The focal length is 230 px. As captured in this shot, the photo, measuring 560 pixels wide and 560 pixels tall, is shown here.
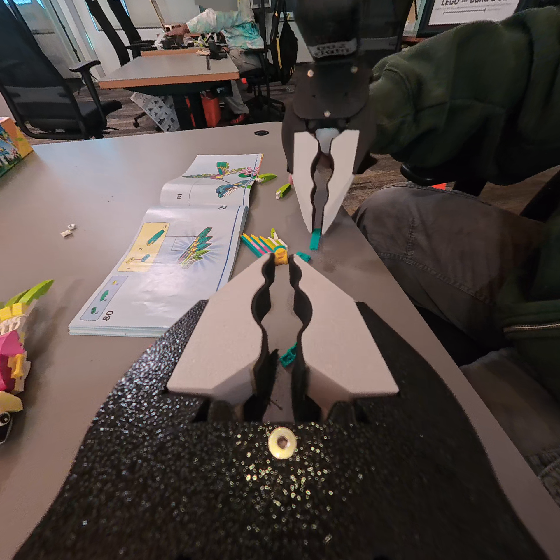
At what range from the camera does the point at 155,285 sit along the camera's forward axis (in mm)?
233

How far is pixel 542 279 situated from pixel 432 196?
0.216 meters

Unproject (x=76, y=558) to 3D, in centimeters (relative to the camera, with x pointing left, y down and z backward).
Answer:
(3.1, 4.3, -3.6)

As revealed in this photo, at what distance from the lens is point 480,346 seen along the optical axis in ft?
1.379

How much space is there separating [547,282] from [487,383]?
0.127 meters

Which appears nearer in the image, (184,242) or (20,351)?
(20,351)

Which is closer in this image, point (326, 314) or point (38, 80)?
point (326, 314)

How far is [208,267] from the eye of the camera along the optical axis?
248 mm

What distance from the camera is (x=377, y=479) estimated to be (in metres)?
0.045

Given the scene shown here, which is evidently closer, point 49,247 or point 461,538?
point 461,538

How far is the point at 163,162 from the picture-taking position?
442mm

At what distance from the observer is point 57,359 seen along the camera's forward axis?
0.612 feet

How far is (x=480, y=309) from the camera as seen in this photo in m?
0.388

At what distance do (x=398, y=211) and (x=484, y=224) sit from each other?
12.8 cm

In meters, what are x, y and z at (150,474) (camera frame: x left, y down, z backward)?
(0.025, 0.037, -0.045)

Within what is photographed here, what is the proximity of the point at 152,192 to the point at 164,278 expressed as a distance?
0.662 ft

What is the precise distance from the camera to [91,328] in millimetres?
202

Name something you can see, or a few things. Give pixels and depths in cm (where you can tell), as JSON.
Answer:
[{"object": "small teal plate", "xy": [304, 256]}, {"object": "partly built colourful model", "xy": [15, 342], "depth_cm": 17.6}, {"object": "striped wing assembly", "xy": [263, 242], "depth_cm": 26.5}, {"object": "open instruction booklet", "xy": [169, 263], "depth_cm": 25.3}, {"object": "grey desk", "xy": [91, 187], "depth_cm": 38.3}]
